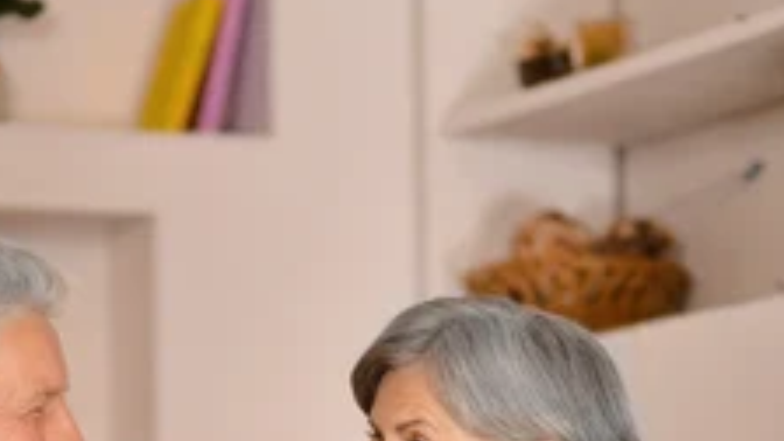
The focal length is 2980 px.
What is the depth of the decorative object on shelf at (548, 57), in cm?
471.1
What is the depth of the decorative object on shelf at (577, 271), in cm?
462.5
